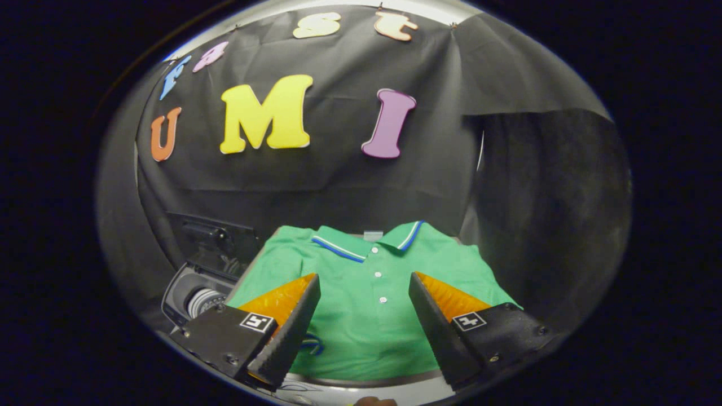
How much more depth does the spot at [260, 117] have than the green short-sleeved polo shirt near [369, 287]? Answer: 27.8 centimeters
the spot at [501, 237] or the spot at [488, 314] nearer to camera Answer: the spot at [488, 314]
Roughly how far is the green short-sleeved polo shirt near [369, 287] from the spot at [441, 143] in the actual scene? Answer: 57.9 centimeters
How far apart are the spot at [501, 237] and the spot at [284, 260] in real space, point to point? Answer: 57.9 centimeters
